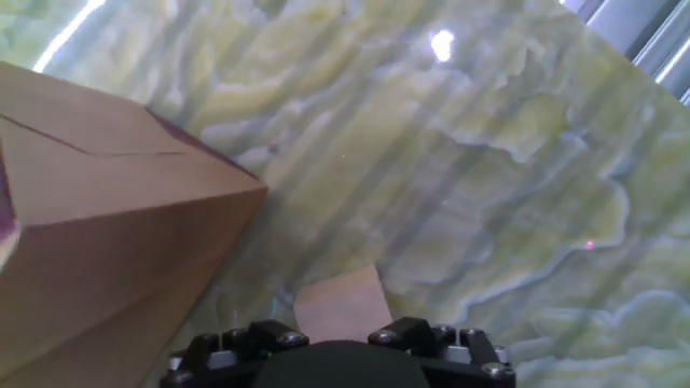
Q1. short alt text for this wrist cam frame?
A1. Brown carton beside a gripper on a marbled surface

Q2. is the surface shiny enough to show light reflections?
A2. yes, there's a bright glare spot

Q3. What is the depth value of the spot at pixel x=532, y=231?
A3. 0.304 meters

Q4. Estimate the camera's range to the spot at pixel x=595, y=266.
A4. 0.304 meters

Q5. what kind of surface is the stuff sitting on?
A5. glossy yellow-green and white marbled tabletop

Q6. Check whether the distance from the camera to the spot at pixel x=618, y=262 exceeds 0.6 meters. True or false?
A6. False

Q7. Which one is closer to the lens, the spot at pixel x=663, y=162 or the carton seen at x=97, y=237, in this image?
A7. The carton seen at x=97, y=237

